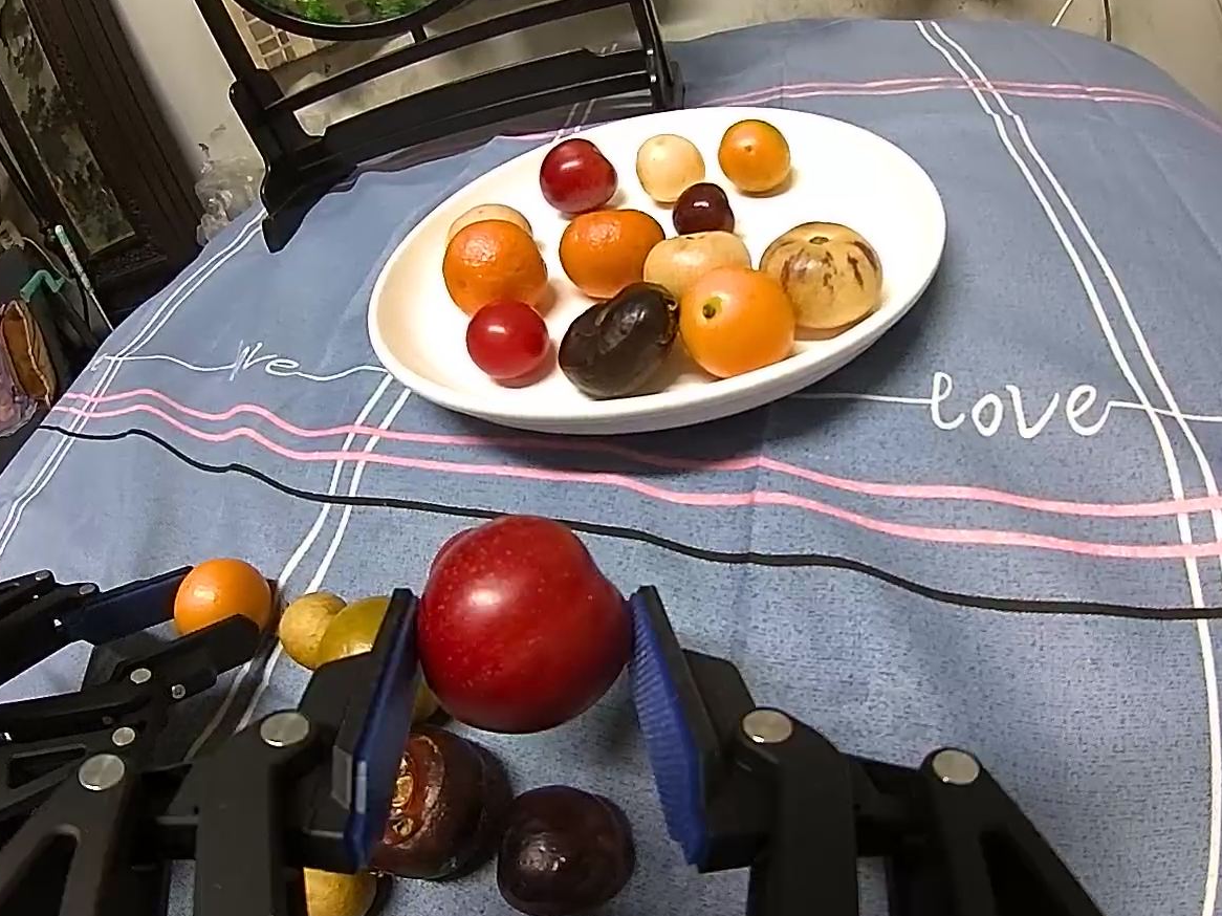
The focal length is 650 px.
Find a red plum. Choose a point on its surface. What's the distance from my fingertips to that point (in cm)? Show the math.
Where the fingertips would meet: at (534, 620), depth: about 12.9 cm
Red plum: at (523, 624), depth: about 10.3 cm
Ahead = object depth - fingertip depth = 10.3 - 12.9 = -2.6 cm
Right of the fingertips: about -0.2 cm
Down from the fingertips: about -0.7 cm
Distance = sqrt(ahead^2 + right^2 + down^2) = sqrt((-2.6)^2 + (-0.2)^2 + (-0.7)^2) = 2.7 cm
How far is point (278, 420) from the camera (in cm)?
30.1
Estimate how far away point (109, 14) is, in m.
1.061
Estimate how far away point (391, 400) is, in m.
0.283
